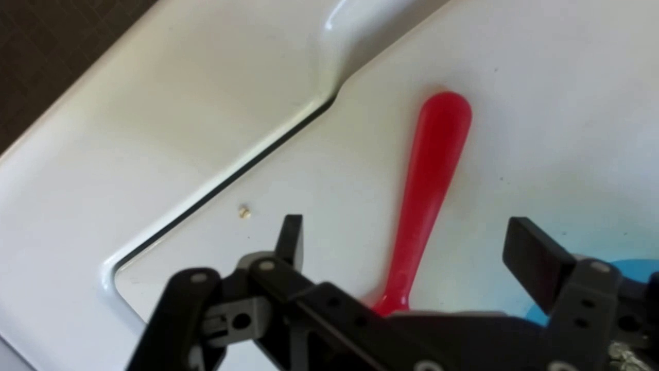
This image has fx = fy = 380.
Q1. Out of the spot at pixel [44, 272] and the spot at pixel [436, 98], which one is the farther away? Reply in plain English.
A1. Of the spot at pixel [44, 272] and the spot at pixel [436, 98], the one with the larger depth is the spot at pixel [44, 272].

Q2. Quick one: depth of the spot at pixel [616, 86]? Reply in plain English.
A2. Relative to the camera, the spot at pixel [616, 86] sits at a depth of 154 millimeters.

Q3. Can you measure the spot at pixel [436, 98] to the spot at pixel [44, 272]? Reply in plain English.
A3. The real-world distance between the spot at pixel [436, 98] and the spot at pixel [44, 272] is approximately 242 millimeters.

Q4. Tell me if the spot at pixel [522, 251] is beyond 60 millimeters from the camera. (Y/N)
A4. Y

